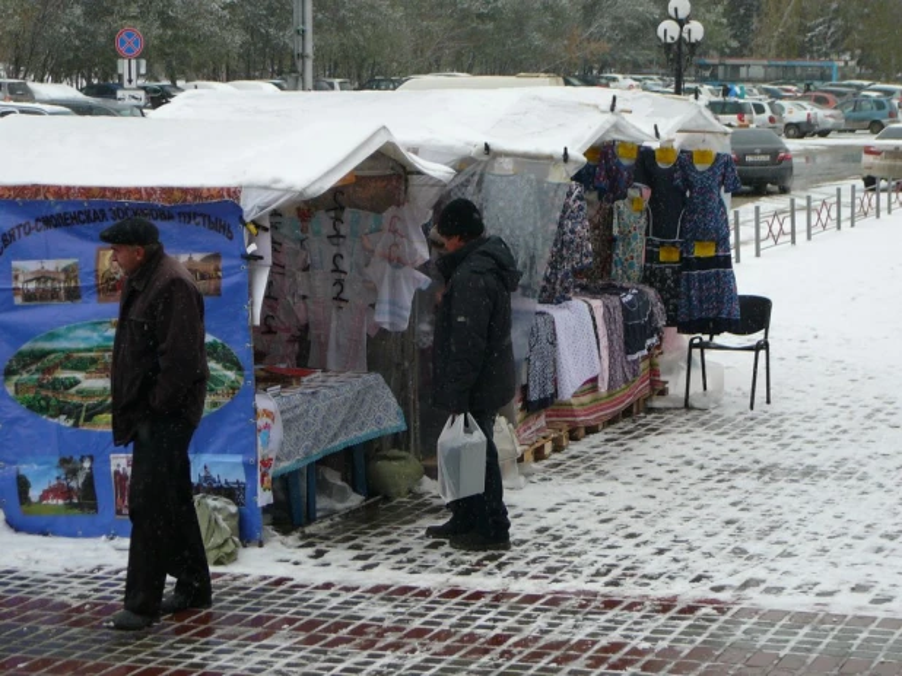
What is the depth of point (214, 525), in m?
7.488
